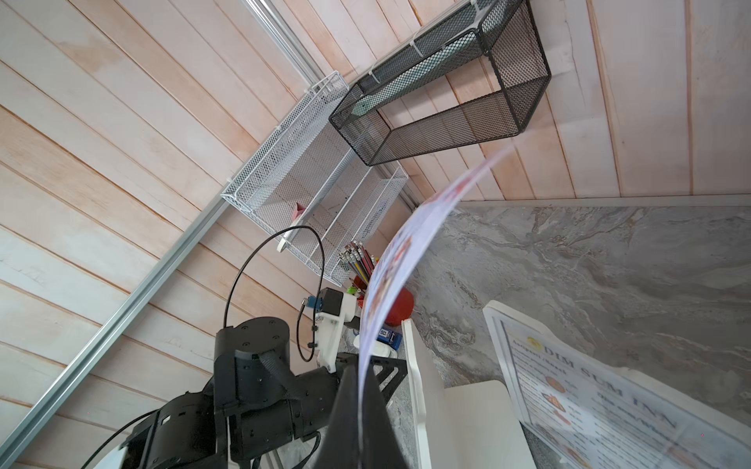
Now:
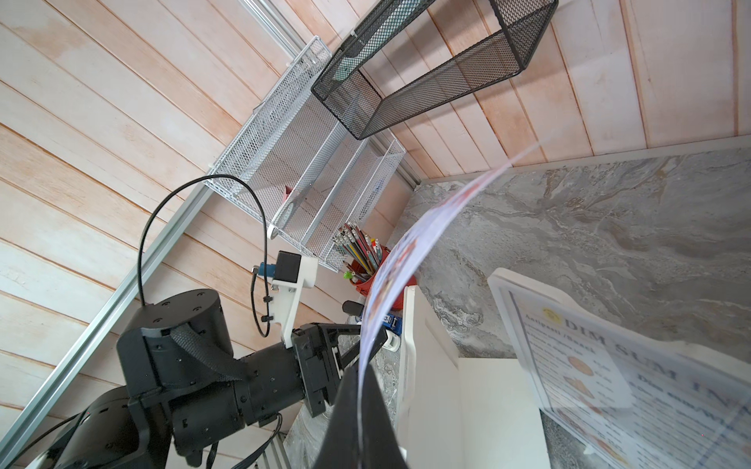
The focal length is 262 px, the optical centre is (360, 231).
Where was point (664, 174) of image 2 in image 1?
[633, 223]
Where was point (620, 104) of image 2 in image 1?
[600, 158]
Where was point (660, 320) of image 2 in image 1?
[626, 349]
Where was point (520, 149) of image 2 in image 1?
[513, 186]
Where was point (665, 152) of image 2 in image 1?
[635, 202]
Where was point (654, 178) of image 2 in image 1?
[625, 224]
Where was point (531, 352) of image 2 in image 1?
[516, 371]
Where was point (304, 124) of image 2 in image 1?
[316, 145]
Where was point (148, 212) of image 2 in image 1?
[166, 220]
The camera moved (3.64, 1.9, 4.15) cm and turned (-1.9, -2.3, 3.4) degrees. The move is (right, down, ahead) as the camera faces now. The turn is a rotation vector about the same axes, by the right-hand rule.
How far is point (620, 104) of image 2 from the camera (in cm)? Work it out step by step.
Match in image 1: (600, 158)
Lens distortion: small, but non-square pixels can throw off triangulation
Depth by eye ≈ 38.6 cm
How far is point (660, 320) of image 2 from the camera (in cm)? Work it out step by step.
Match in image 1: (626, 349)
Lens distortion: small, but non-square pixels can throw off triangulation
Depth by eye ≈ 28.8 cm
